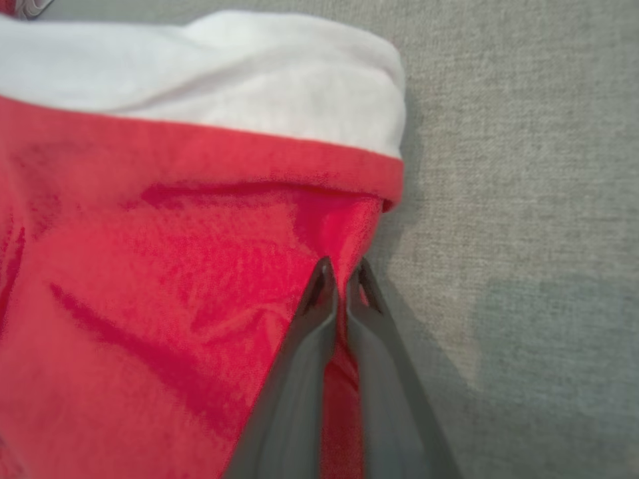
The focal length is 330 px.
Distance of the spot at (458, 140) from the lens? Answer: Its depth is about 10.1 cm.
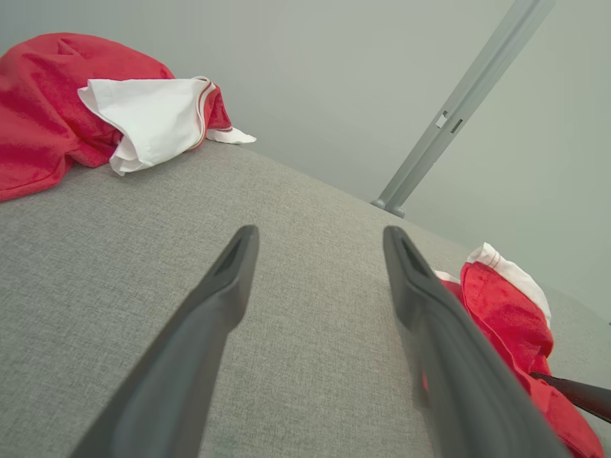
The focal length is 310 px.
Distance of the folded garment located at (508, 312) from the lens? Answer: Its depth is about 25.9 cm.
